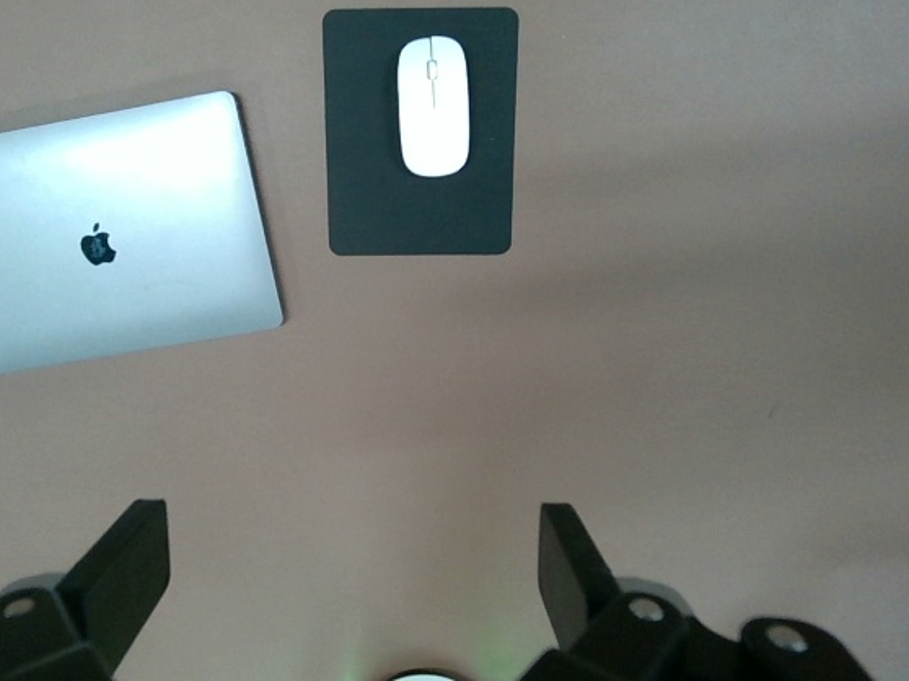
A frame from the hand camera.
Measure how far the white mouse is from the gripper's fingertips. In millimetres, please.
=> 436 mm
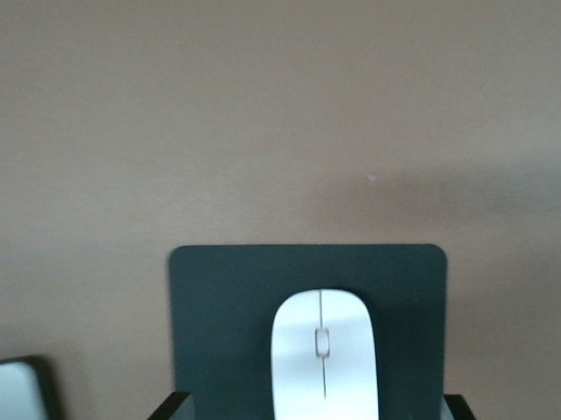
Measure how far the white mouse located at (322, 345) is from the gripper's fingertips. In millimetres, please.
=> 66 mm
